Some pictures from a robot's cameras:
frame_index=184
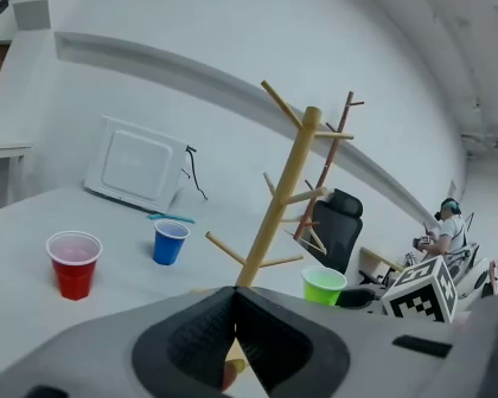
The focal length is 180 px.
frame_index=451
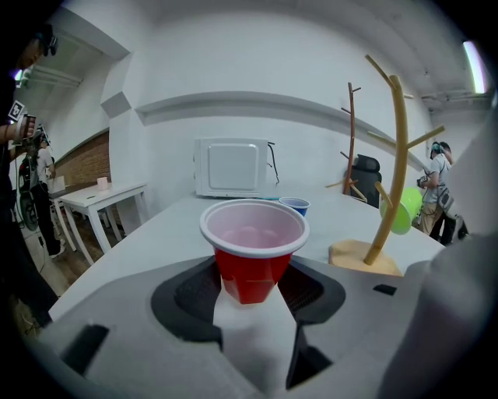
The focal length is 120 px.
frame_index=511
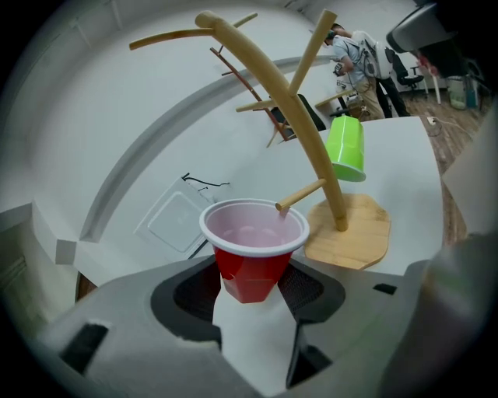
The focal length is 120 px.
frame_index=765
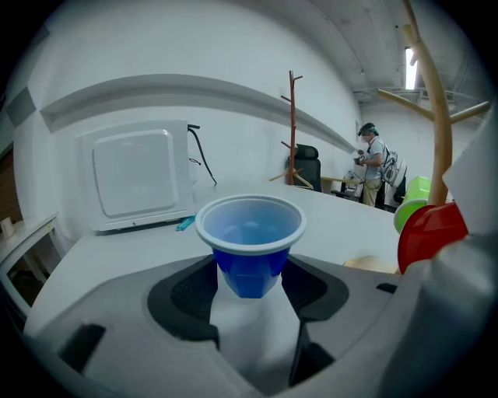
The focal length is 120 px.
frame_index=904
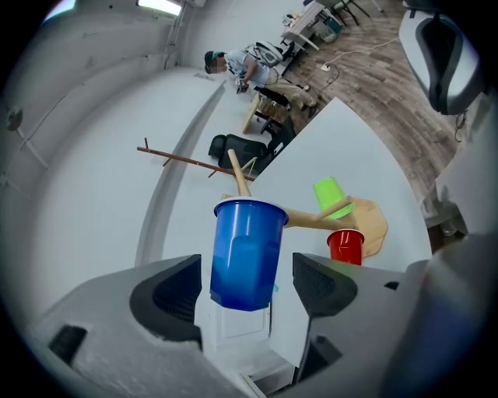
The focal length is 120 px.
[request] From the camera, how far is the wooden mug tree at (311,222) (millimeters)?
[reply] 130
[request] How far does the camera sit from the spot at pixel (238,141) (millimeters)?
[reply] 1411
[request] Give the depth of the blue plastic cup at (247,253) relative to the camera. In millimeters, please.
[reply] 69
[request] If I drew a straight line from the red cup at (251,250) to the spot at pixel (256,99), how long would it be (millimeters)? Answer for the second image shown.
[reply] 1171
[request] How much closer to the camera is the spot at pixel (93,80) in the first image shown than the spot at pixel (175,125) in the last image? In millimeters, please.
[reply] 355
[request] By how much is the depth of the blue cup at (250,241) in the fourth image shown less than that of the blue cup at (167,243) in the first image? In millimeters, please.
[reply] 223
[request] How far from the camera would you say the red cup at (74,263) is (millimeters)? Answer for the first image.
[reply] 144
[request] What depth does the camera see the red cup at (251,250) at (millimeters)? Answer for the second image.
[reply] 60
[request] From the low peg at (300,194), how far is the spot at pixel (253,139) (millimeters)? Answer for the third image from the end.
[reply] 1100
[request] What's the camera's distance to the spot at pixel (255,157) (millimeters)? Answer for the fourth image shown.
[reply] 1012
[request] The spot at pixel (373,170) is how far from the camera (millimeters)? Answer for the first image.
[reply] 1517
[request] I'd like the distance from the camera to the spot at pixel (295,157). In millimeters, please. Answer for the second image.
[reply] 1006
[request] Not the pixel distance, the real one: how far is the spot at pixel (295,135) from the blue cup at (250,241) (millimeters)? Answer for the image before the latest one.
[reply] 1458
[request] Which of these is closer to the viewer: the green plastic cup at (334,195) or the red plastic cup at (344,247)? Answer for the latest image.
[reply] red plastic cup
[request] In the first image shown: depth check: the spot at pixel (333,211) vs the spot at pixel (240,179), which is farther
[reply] spot at pixel (333,211)
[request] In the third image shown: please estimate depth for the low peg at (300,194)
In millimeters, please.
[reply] 105
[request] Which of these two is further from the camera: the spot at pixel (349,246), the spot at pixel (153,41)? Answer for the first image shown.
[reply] spot at pixel (349,246)
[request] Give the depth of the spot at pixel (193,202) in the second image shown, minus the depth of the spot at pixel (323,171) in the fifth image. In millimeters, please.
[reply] 90
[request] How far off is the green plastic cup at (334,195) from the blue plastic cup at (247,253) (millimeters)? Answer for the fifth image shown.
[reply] 204
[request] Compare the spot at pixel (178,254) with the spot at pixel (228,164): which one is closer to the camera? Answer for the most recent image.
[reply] spot at pixel (178,254)
